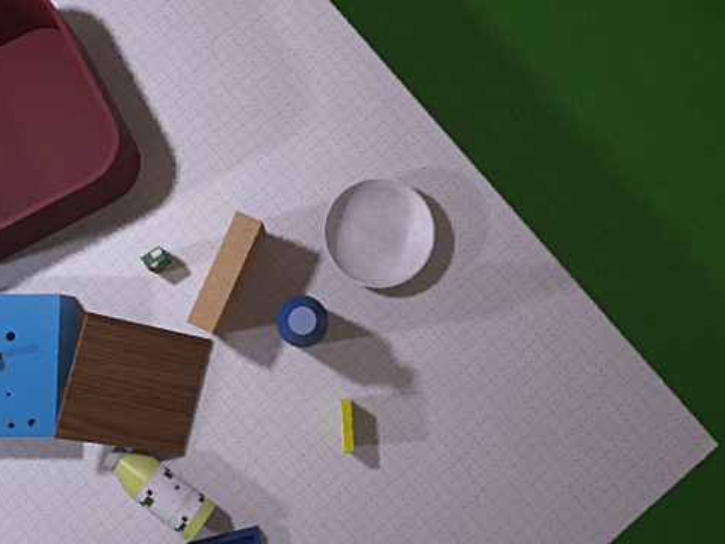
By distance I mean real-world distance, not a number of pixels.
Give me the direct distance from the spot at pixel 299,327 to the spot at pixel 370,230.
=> 215 millimeters
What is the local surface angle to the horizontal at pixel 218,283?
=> 0°
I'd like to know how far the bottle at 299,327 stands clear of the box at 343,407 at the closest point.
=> 78 millimeters
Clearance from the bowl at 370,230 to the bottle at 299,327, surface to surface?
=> 48 millimeters
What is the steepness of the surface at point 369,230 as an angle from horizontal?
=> 0°
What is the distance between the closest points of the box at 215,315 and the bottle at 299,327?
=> 59 millimeters
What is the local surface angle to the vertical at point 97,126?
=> 90°
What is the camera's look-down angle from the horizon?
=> 83°
